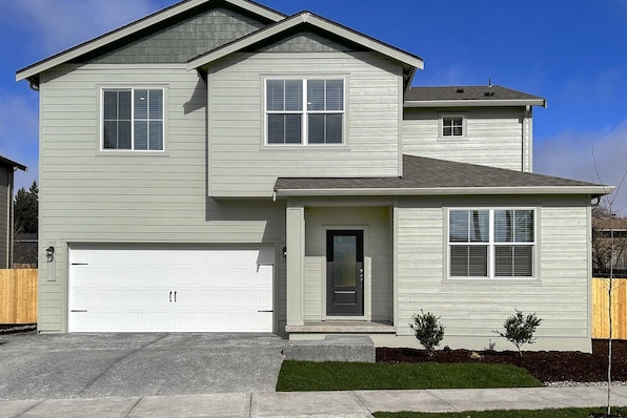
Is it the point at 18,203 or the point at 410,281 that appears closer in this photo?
the point at 410,281

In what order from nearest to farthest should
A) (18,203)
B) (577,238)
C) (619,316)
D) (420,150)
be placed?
1. (577,238)
2. (619,316)
3. (420,150)
4. (18,203)

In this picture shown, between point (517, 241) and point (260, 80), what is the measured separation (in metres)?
6.27

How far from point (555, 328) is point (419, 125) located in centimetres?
776

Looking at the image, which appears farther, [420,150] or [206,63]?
[420,150]

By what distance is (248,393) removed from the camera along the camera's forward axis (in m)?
8.44

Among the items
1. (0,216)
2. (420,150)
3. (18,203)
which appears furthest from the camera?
(18,203)

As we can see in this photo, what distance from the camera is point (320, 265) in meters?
12.7

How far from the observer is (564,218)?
11.6 meters

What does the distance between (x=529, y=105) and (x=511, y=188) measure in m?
6.55

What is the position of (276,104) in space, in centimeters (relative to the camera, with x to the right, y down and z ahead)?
(-80, -225, 1258)

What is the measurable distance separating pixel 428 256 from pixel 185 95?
6.46 m

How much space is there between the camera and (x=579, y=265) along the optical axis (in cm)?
1152

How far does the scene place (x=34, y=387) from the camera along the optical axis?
8770mm

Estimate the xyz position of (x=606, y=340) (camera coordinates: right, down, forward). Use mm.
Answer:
(6863, 3092, 13733)

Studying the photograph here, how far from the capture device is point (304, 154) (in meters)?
12.5

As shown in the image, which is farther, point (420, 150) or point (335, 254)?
point (420, 150)

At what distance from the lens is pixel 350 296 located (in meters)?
12.7

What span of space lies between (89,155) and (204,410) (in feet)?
25.1

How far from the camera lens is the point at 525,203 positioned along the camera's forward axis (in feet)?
38.2

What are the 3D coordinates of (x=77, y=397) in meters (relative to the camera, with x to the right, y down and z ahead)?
(-3.36, 2.69, 8.36)

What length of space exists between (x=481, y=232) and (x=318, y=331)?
379cm

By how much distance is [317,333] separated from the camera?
1151cm
